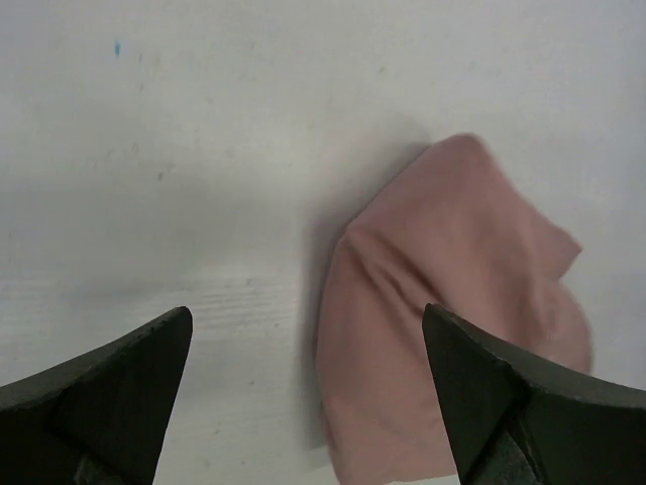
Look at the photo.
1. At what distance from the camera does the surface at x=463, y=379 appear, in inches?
4.2 inches
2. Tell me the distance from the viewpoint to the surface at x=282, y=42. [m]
0.235 metres
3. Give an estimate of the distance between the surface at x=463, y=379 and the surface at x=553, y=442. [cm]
4.1 centimetres
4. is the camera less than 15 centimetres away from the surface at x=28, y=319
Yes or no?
no
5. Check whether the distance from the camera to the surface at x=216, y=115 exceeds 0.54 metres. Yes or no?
no
